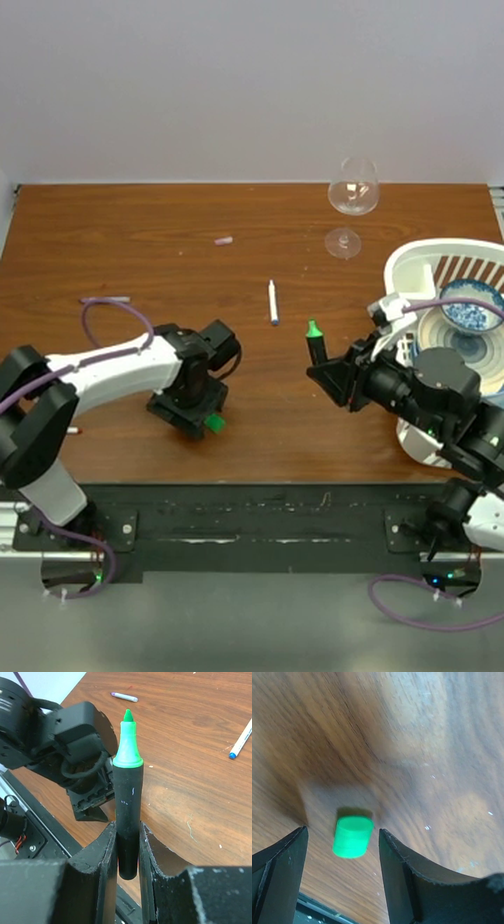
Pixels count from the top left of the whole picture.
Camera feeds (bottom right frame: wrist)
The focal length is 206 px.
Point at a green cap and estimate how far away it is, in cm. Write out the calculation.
Location: (351, 837)
Edges: (349, 858), (356, 815)
Size in pixels = √((356 - 349)² + (858 - 815)²) = 44 px
Real size ≈ 3.1 cm
Depth = focal length × real size / size in pixels = 206 × 3.1 / 44 = 14.5 cm
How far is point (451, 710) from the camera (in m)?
0.100
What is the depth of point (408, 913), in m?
0.073
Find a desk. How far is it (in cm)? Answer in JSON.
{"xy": [434, 751], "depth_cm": 11.5}
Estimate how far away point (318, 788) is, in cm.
13.0
